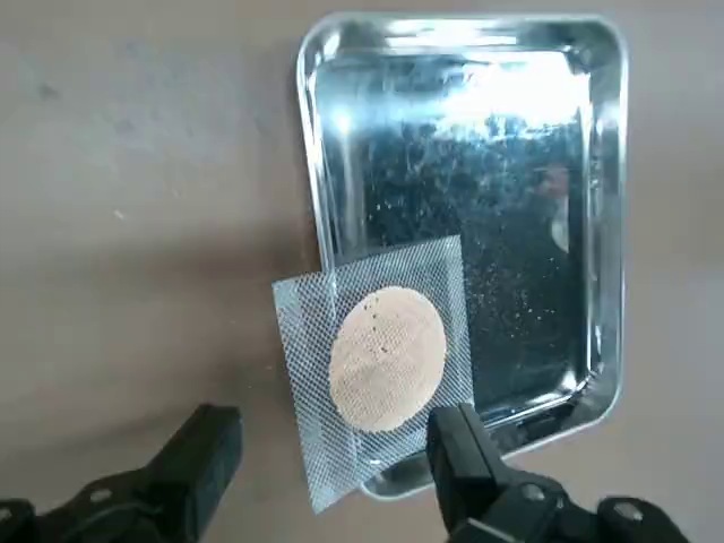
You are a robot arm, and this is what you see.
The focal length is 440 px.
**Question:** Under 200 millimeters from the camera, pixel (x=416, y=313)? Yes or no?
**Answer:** No

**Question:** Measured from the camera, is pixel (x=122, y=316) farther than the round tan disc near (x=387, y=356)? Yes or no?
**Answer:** No

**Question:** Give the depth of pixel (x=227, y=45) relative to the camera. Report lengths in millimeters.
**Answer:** Close to 207 millimeters.

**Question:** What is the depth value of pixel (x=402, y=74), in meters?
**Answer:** Around 0.237 meters.

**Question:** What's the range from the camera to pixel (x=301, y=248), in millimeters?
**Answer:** 235 millimeters or so.

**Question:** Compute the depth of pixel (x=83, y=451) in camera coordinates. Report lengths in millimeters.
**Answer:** 214 millimeters or so.

